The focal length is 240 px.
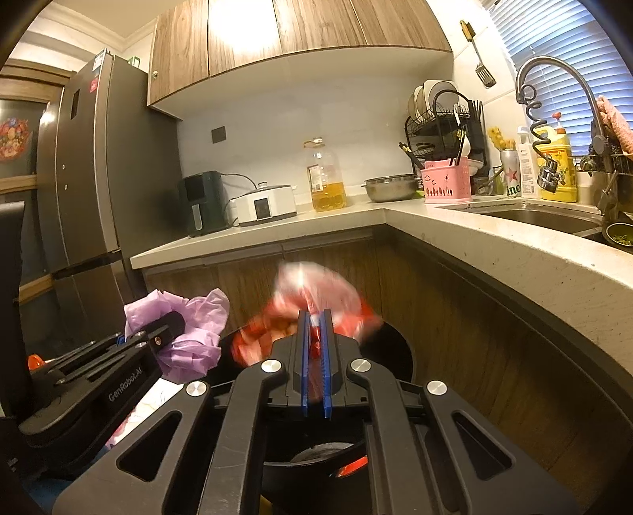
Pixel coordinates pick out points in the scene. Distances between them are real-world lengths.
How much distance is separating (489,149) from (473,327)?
0.917 m

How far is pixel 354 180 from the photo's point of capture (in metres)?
1.245

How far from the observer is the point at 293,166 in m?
1.235

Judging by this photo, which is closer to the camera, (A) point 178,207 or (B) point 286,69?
(B) point 286,69

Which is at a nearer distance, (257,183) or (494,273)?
(494,273)

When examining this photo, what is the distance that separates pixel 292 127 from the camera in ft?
3.903

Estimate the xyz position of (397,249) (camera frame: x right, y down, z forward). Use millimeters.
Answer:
(256, -31, 734)

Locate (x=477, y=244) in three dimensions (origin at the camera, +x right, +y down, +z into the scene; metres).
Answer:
(0.190, -0.018, 0.241)

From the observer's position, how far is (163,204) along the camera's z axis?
1.058 m

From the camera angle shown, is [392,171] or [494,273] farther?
[392,171]

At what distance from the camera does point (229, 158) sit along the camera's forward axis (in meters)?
1.233

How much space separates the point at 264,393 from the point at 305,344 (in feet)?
0.109

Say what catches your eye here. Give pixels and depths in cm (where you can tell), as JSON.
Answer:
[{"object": "purple bag", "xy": [190, 329], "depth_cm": 16.2}, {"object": "fridge", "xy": [91, 190]}]

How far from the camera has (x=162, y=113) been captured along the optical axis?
990 mm

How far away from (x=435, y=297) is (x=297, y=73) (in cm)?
119.1

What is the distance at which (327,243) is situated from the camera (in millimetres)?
774

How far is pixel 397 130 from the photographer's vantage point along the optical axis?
1169 millimetres

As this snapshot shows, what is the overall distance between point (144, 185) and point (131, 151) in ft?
0.590
